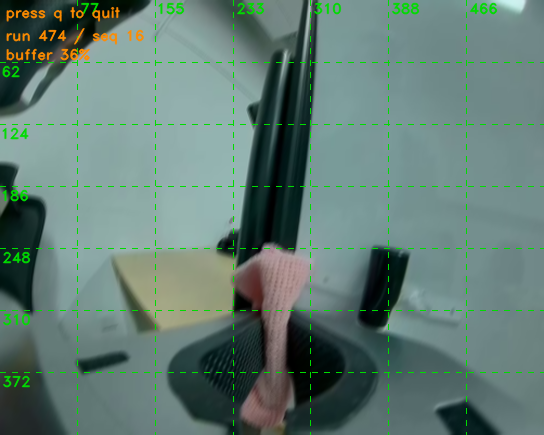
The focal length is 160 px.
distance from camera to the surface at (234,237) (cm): 114.9
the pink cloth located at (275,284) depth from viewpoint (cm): 8.6
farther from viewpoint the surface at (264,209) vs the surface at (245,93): surface at (245,93)
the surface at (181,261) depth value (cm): 73.6
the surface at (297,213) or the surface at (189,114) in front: surface at (297,213)
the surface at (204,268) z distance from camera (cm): 70.3
